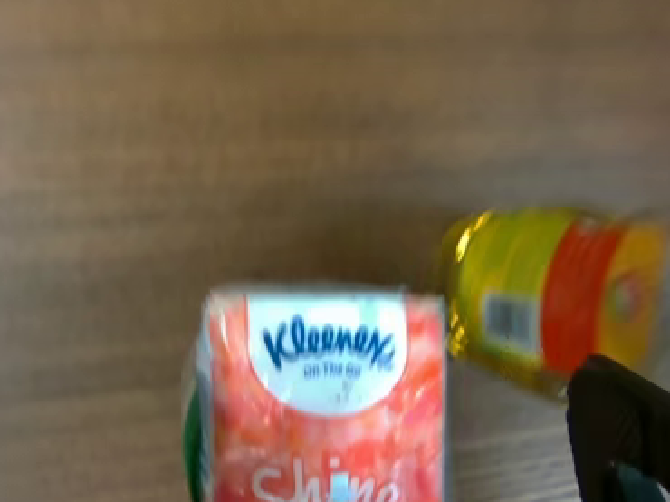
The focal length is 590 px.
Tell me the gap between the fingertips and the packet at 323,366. Around 34mm
